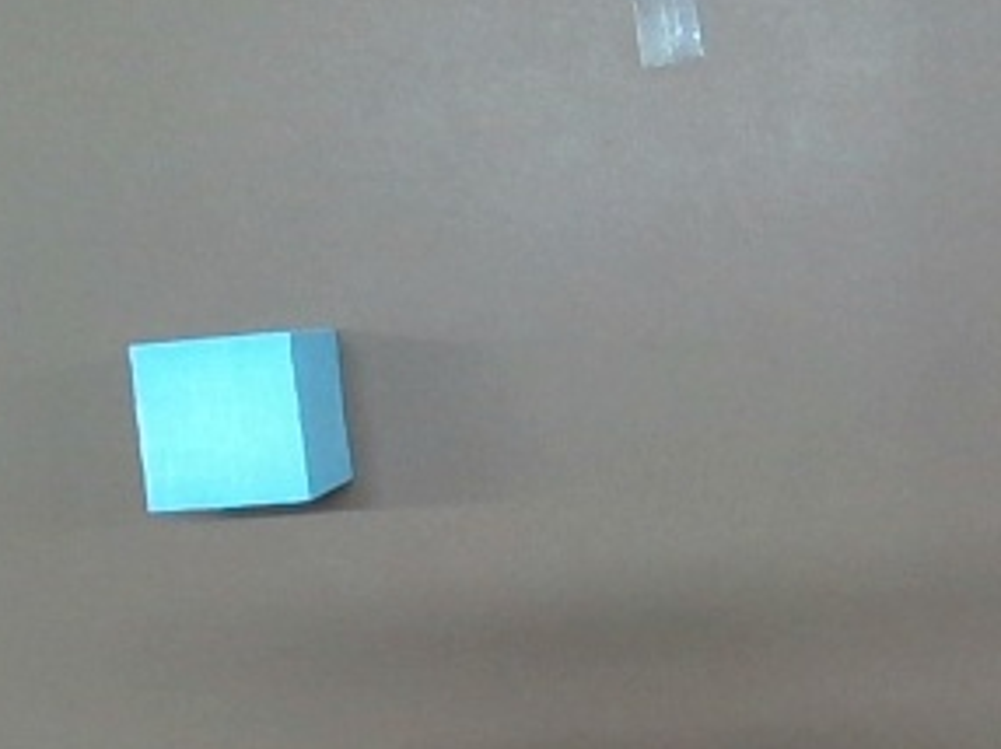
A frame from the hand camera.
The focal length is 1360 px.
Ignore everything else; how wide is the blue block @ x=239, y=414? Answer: 72mm
